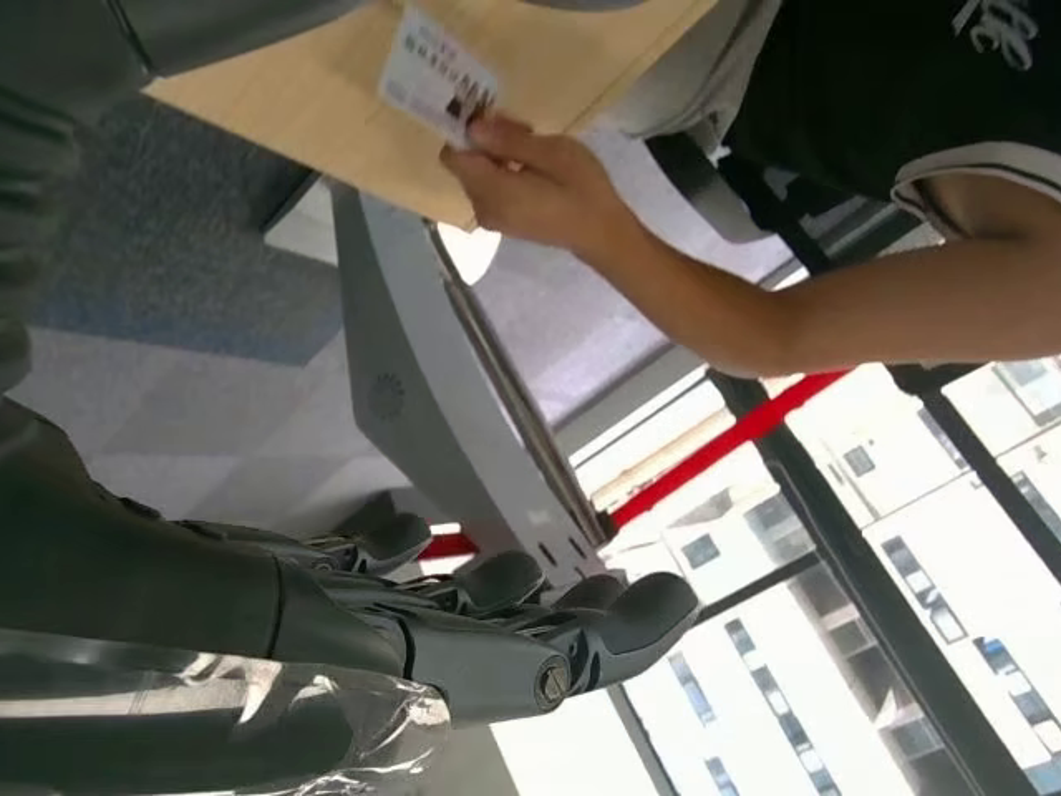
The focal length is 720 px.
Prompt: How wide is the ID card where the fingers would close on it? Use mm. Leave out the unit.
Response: 55

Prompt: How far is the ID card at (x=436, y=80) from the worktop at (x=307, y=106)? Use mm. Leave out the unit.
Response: 87

